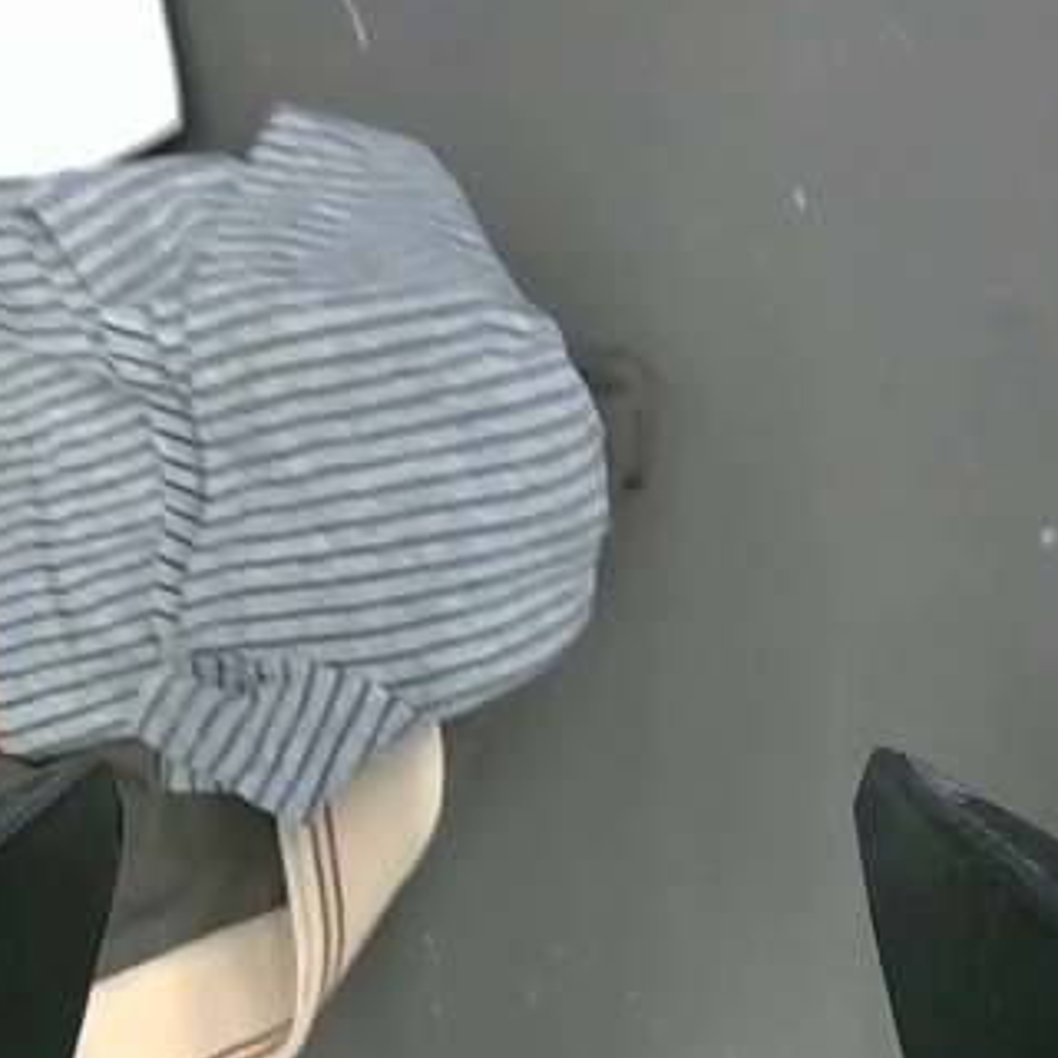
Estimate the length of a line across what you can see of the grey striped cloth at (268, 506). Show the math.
Actual size ≈ 15.0 cm
Opposite edges: (173, 158), (344, 779)
Apparent size = √((344 − 173)² + (779 − 158)²) = 644 px
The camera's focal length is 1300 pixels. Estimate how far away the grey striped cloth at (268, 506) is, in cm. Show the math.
Depth = focal length × actual size ÷ apparent size = 1300 × 15.0 ÷ 644 = 30.3 cm
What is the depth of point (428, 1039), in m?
0.310
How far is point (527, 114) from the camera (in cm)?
34.4
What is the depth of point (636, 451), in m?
0.325
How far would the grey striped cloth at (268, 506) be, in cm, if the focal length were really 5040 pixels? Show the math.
Depth = focal length × actual size ÷ apparent size = 5040 × 15.0 ÷ 644 = 117.4 cm
